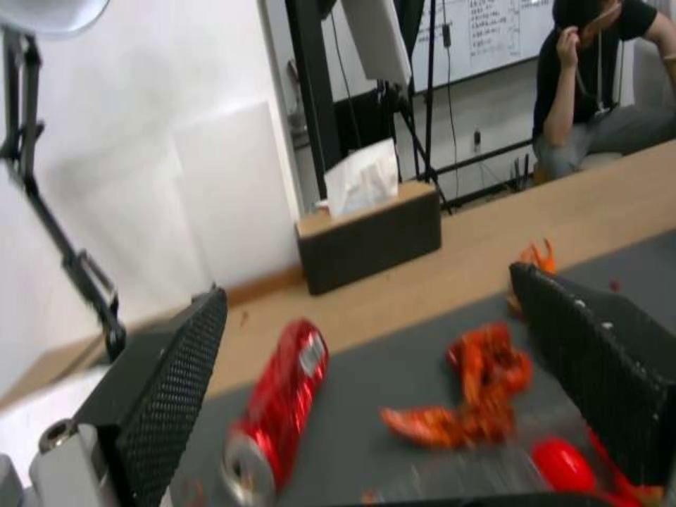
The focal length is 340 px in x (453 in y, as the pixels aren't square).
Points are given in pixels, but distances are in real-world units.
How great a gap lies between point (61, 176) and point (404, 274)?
21.56 inches

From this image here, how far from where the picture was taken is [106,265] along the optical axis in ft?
1.896

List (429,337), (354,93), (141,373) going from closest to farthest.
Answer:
(141,373) → (429,337) → (354,93)

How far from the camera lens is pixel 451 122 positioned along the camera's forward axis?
8.395ft

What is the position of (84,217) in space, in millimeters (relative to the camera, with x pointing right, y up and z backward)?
(-411, 48, -552)

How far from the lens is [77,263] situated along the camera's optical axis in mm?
453

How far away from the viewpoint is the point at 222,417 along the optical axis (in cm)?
37.4

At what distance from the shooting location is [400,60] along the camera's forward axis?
1.073 metres

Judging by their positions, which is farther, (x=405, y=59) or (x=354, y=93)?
(x=354, y=93)

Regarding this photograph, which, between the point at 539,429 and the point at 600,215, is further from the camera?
the point at 600,215

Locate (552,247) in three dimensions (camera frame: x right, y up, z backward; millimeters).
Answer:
(301, 10, -472)

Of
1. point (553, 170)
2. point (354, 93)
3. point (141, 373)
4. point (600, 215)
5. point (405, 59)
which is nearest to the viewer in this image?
point (141, 373)

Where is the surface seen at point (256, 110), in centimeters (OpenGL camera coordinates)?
(-12.3, 17.0, -52.8)

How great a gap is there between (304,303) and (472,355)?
0.930ft

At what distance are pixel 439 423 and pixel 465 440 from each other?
0.083 ft

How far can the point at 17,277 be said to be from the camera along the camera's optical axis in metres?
0.561

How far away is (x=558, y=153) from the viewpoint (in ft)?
5.025

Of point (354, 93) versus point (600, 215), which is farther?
point (354, 93)

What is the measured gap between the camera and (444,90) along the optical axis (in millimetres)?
2477

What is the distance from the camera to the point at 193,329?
3.89 inches

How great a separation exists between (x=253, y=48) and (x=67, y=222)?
14.54 inches

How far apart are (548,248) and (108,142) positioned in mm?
663

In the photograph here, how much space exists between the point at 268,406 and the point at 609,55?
188.2cm
